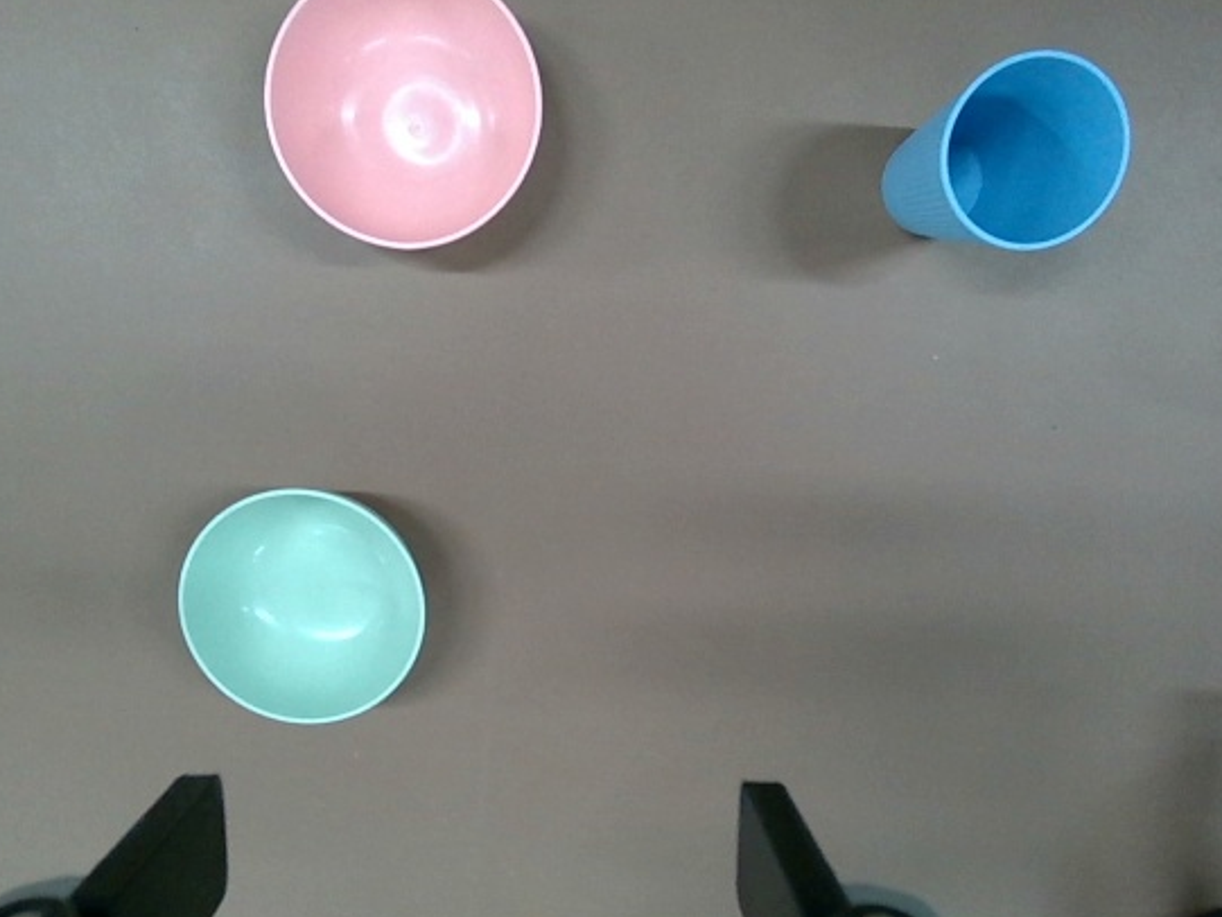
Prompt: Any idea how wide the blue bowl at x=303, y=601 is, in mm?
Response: 134 millimeters

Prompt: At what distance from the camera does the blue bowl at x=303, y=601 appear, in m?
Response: 0.523 meters

